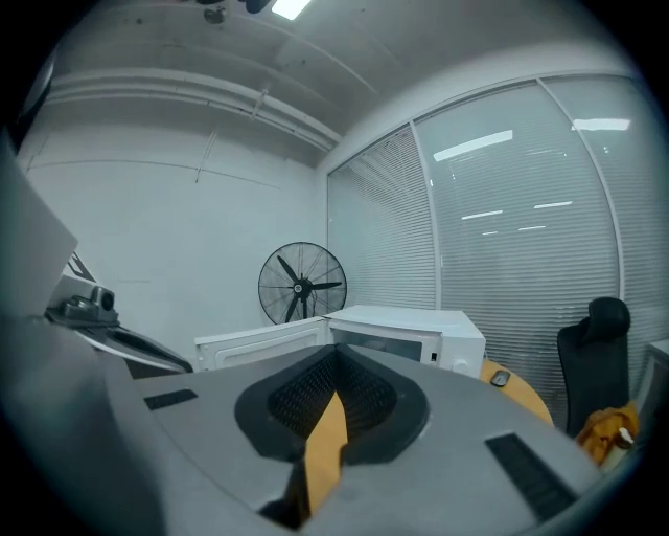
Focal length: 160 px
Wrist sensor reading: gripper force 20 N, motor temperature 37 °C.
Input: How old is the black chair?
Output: Can't tell from the photo.
Input: distance from camera to the microwave at (x=409, y=327)? Answer in a sentence.
Output: Along the camera's viewing axis, the microwave at (x=409, y=327) is 36.8 centimeters out.
Input: Point (x=356, y=276) or point (x=390, y=223), which one's closer? Answer in a sentence.
Output: In the comparison between point (x=390, y=223) and point (x=356, y=276), the closer to the camera is point (x=390, y=223).
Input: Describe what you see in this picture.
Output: A fisheye view over a grey gripper shows a white microwave with its door open, a black fan by a white wall, glass panels with blinds, and a black chair on the right.
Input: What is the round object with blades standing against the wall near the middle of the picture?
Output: It is a black fan with a round wire guard.
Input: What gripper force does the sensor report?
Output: The sensor reports a gripper force of 20 N.
